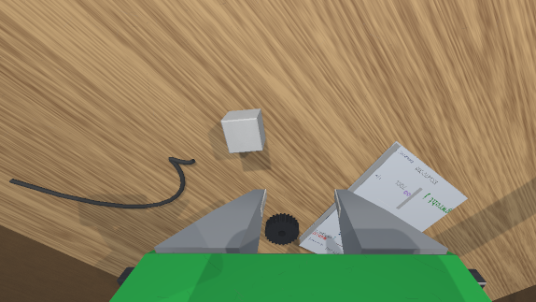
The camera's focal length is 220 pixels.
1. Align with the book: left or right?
right
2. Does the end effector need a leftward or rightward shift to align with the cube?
left
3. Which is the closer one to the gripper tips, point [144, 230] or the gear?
the gear
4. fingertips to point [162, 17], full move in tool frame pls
left 0.136 meters, then up 0.103 meters, then forward 0.149 meters
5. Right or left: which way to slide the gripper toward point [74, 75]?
left
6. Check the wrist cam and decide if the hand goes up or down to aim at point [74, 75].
up
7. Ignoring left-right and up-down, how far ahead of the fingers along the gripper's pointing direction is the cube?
0.117 meters
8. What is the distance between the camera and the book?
0.313 meters
